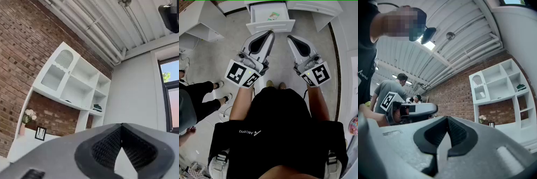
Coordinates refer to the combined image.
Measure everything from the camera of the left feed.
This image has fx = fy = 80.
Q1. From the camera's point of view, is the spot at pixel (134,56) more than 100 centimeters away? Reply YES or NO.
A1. YES

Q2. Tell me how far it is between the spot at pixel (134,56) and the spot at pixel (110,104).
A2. approx. 135 centimeters

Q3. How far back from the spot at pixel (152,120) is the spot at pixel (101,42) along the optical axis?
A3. approx. 65 centimeters

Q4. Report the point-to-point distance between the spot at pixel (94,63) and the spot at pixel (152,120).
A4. approx. 156 centimeters

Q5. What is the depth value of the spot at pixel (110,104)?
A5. approx. 161 centimeters

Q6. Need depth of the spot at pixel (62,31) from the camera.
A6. approx. 139 centimeters

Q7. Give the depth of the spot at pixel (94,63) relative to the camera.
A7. approx. 177 centimeters

